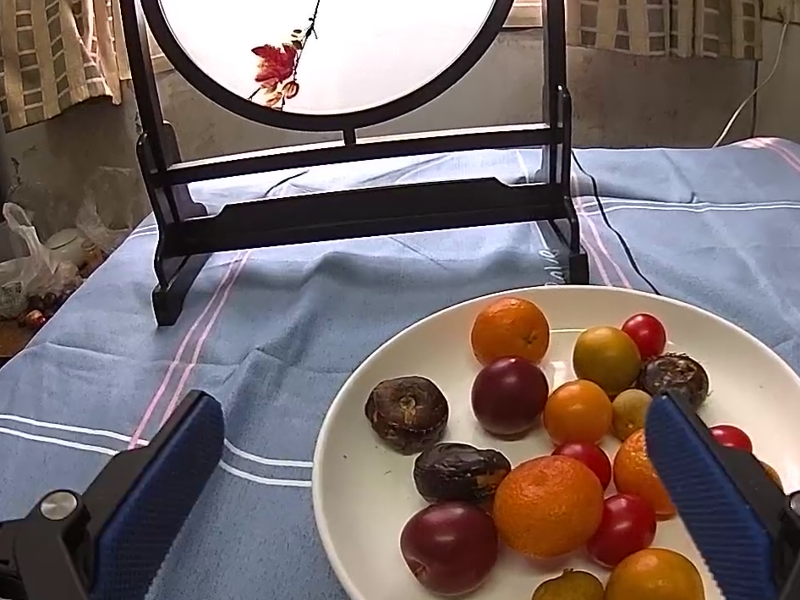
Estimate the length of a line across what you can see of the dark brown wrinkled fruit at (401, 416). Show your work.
True span ≈ 3.9 cm
Opposite edges: (376, 432), (441, 392)
Span in pixels = √((441 − 376)² + (432 − 392)²) = 76 px
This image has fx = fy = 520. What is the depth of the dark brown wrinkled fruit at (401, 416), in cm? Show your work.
Depth = focal length × true span / span in pixels = 520 × 3.9 / 76 = 26.7 cm
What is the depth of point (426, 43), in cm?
38.1
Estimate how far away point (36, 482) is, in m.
0.224
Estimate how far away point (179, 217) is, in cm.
42.7
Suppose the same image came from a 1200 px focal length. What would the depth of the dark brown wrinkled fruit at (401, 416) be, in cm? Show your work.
Depth = focal length × true span / span in pixels = 1200 × 3.9 / 76 = 61.6 cm
